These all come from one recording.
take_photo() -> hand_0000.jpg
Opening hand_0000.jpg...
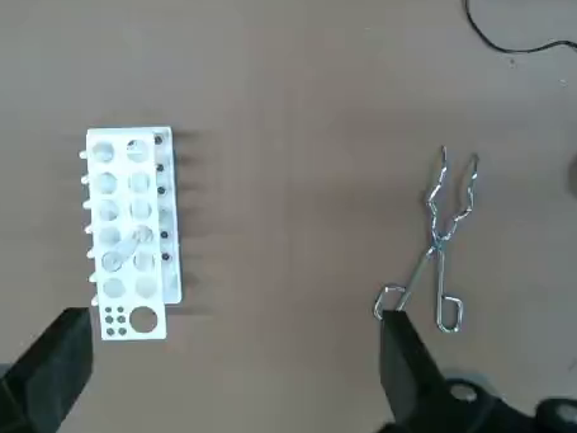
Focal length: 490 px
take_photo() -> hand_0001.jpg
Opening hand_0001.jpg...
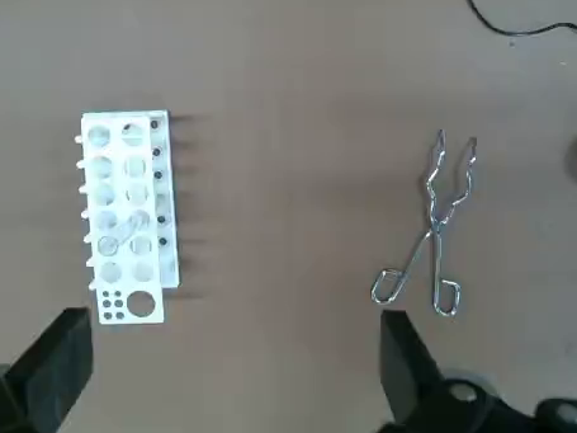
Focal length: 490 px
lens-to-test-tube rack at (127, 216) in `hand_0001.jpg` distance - 50.8 cm.
